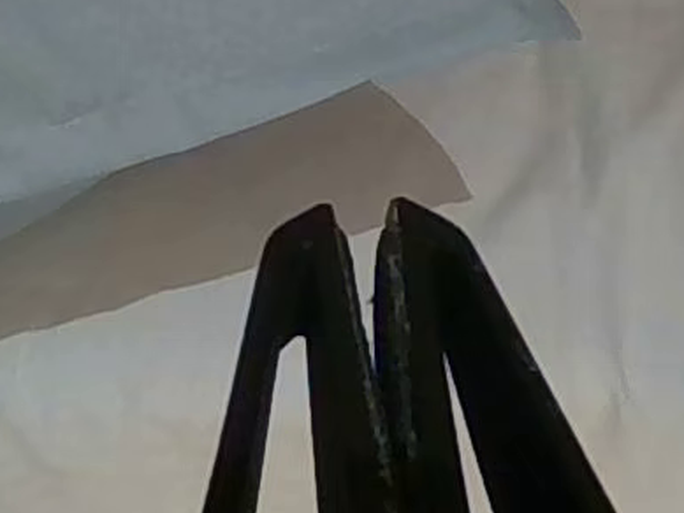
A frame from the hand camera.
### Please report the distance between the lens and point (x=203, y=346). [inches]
I'd estimate 13.4 inches.

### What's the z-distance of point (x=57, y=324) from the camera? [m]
0.343 meters or so.

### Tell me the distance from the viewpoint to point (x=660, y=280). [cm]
Around 35.6 centimeters.

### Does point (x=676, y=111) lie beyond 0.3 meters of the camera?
Yep.

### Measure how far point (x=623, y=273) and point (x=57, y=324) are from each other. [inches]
Around 6.9 inches.

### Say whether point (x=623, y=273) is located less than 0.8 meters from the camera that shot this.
Yep.

